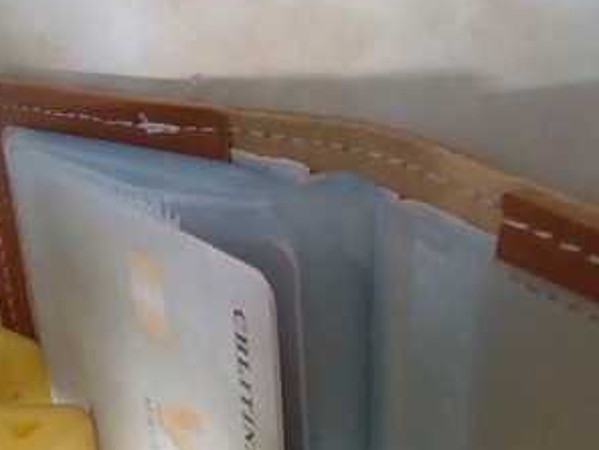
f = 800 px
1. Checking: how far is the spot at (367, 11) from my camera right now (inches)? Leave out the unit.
3.4
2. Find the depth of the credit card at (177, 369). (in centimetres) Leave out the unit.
9.8
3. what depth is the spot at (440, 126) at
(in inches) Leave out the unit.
3.4
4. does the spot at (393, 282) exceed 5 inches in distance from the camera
no
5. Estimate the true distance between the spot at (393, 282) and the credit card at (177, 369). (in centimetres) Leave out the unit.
3.0
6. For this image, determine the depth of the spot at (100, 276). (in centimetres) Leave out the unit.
10.9
